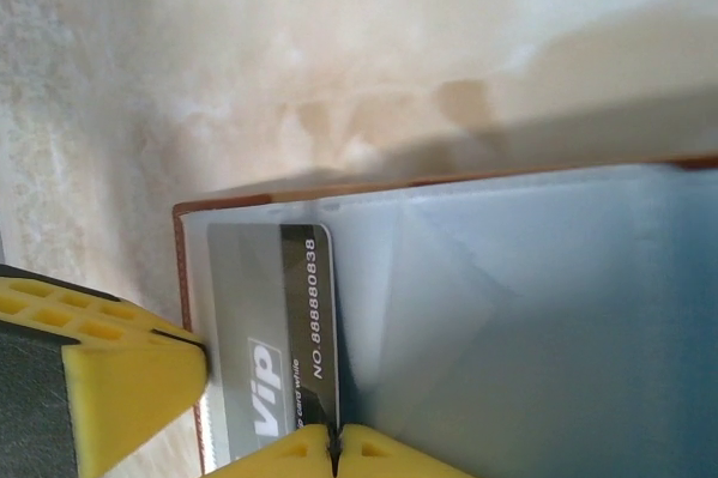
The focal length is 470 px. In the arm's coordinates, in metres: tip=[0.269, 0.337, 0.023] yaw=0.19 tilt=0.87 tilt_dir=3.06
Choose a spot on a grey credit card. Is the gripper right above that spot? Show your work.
Grey credit card: at (302, 328)
Spot straight below the gripper: (382, 427)
Gap right in the image: about -0.011 m
Gap up in the image: about 0.023 m
Image right, in the arm's axes = (cos(yaw), sin(yaw)) = (cos(0.19), sin(0.19)) = (0.982, 0.189)
Image up, in the arm's axes = (-sin(yaw), cos(yaw)) = (-0.189, 0.982)
Move = gap right * image right + gap up * image up = -0.011 * (0.982, 0.189) + 0.023 * (-0.189, 0.982) = (-0.015, 0.021) m
Goal = tip + move = (0.269, 0.337) + (-0.015, 0.021) = (0.254, 0.358) m
Distance to move = sqrt((-0.015)^2 + 0.021^2) = 0.026 m
Lined up (within 0.02 m)? 0.026 >= 0.02, so no
